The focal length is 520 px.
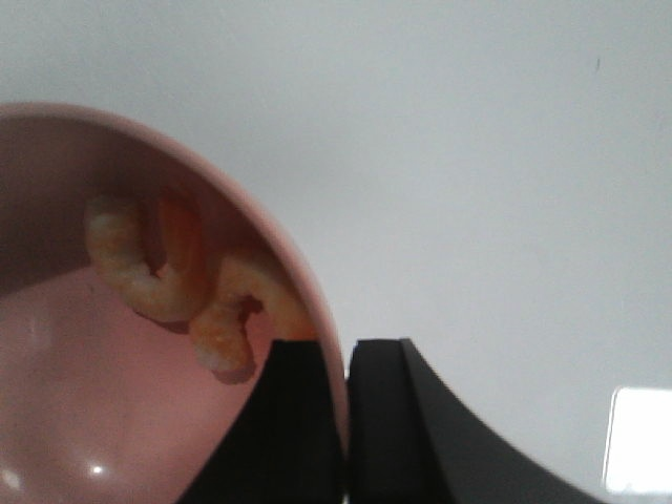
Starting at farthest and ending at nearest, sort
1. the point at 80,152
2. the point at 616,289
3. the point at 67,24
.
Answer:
the point at 616,289, the point at 67,24, the point at 80,152

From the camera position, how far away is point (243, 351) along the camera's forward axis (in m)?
0.156

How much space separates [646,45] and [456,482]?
0.985 ft

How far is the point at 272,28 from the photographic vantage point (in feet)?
0.806

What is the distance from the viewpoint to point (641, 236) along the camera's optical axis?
0.290 m

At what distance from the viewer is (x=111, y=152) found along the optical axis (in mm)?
136

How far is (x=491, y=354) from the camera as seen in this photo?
0.277 meters

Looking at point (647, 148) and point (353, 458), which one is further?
point (647, 148)

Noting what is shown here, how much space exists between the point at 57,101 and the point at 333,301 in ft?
0.512

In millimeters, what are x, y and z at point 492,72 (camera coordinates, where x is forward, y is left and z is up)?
(268, -83, 86)

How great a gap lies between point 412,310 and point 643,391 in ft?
0.480

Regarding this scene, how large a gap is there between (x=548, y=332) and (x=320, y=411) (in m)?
0.232

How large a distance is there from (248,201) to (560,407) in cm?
20.3

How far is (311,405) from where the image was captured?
0.086 meters

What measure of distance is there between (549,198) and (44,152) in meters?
0.239

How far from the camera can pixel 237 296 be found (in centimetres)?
15.1

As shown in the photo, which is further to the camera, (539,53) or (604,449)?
(604,449)

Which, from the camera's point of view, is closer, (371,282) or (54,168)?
(54,168)

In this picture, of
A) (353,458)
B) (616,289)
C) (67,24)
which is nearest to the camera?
(353,458)

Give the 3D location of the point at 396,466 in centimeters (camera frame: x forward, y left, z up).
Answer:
(7.6, -0.9, -3.3)

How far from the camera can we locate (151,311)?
0.153m

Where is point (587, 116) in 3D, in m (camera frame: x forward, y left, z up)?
(0.280, -0.137, 0.067)

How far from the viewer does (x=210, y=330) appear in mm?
155
